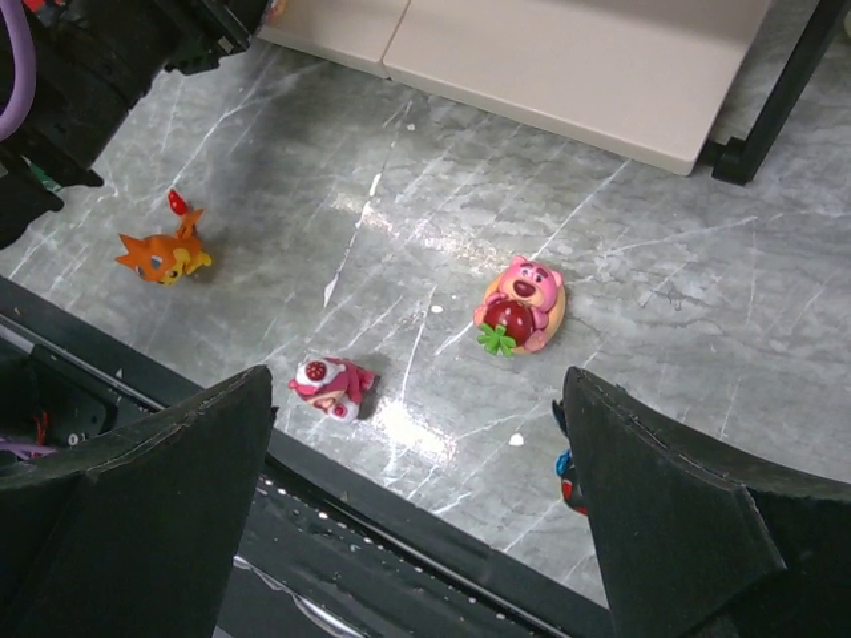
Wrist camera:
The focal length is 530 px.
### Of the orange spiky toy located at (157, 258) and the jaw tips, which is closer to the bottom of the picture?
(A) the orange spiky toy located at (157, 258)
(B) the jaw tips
B

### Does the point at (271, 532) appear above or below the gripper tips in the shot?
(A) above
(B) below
B

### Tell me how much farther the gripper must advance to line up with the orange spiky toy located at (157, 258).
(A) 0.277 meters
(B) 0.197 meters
B

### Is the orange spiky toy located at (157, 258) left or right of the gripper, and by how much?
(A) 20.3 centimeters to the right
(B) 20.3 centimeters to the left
B

